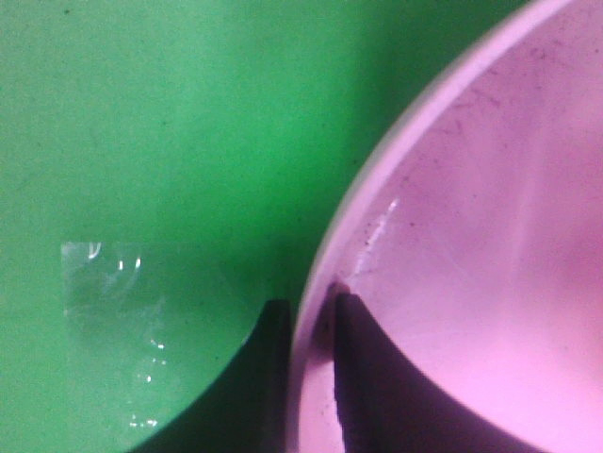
The distance between the lens and the point at (544, 424) is 138mm.
The point at (548, 78) sits 112mm from the camera.
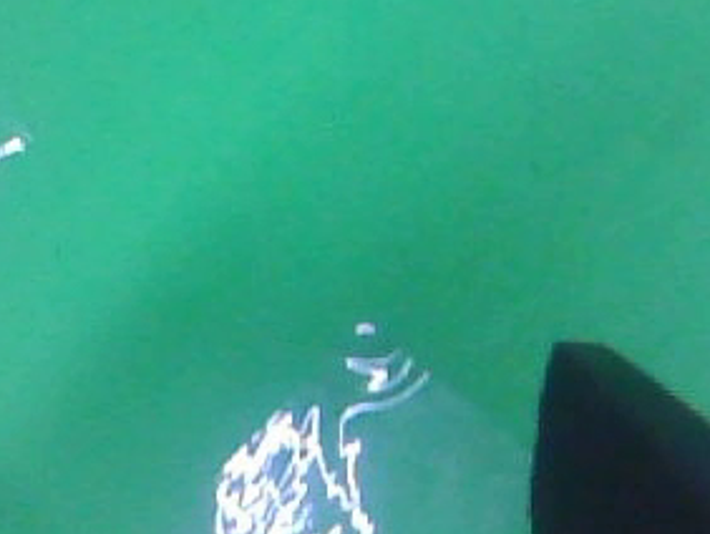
The distance between the lens and the point at (66, 31) is 275mm.
The point at (434, 16) sits 295mm from the camera.
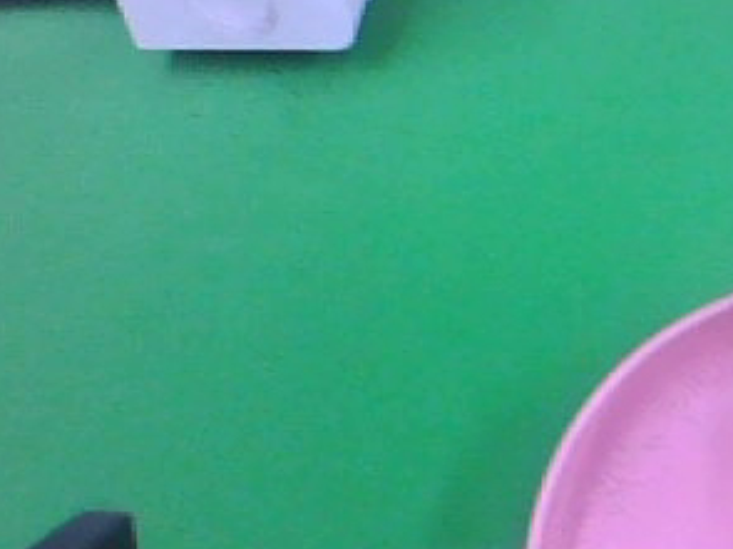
The distance between the lens and the point at (612, 254) is 440mm.
The point at (393, 324) sits 438mm from the camera.
